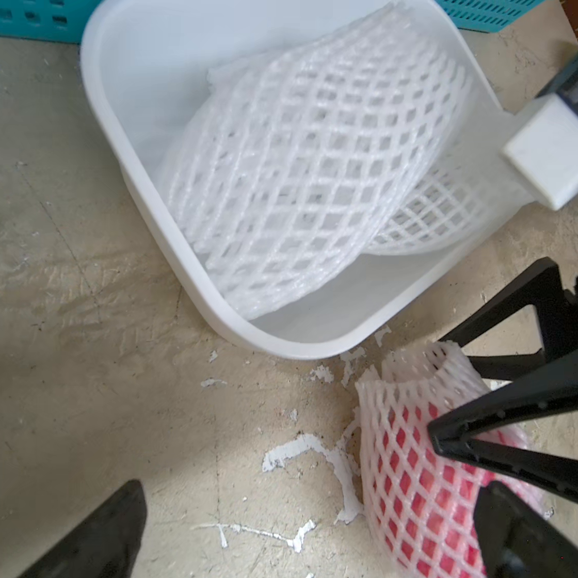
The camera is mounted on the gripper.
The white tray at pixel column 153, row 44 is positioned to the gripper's left.
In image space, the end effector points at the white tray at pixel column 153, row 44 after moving up.
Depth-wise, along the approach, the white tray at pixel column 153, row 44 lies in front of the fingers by 12.1 cm.
